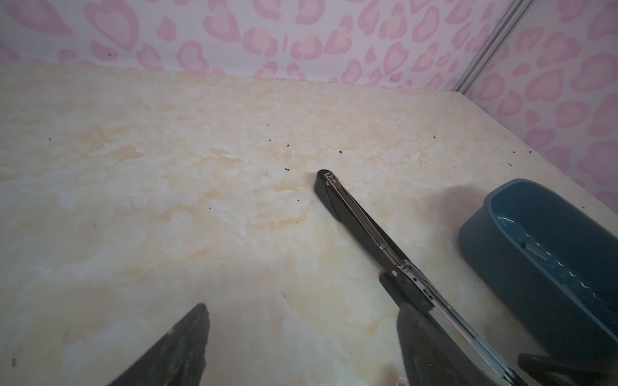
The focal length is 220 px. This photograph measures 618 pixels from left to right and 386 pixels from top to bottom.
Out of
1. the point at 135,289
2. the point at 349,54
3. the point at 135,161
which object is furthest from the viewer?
the point at 349,54

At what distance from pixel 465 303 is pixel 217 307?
0.27 metres

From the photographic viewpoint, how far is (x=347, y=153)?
36.9 cm

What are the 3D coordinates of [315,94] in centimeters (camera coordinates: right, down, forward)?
(3.2, -20.4, 47.9)

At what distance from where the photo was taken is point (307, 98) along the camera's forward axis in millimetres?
458

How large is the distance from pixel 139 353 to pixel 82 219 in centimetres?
14.0

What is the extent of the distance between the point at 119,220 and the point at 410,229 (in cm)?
34.4

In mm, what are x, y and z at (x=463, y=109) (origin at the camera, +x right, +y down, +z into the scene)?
(452, -215, 597)

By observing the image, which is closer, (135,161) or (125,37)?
(135,161)

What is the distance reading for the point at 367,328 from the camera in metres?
0.21

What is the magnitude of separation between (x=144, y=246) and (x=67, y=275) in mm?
56

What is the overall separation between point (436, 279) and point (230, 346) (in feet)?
0.76

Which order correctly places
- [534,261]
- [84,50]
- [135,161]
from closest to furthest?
[534,261]
[135,161]
[84,50]

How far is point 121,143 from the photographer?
0.28m

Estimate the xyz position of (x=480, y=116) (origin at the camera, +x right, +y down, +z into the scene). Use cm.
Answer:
(49.2, -19.5, 59.1)

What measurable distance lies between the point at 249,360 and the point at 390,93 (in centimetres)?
60.4

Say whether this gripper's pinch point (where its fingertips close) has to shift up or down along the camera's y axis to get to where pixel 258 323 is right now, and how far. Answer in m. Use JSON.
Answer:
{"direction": "down", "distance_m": 0.058}

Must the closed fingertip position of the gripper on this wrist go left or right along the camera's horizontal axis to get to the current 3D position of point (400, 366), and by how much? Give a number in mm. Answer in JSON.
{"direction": "right", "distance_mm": 90}

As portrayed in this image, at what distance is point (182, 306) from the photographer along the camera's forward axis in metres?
0.19

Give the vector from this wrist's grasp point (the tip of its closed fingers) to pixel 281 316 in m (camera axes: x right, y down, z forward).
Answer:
(-0.017, 0.056, 0.104)

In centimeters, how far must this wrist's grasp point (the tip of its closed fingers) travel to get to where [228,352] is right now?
12.2

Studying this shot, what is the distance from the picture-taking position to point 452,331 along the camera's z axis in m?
0.20

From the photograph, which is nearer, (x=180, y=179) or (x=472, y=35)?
(x=180, y=179)

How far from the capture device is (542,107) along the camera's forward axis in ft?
1.81

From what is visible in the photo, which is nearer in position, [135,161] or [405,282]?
[405,282]

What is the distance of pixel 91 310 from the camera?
0.17m

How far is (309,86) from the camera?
494 mm
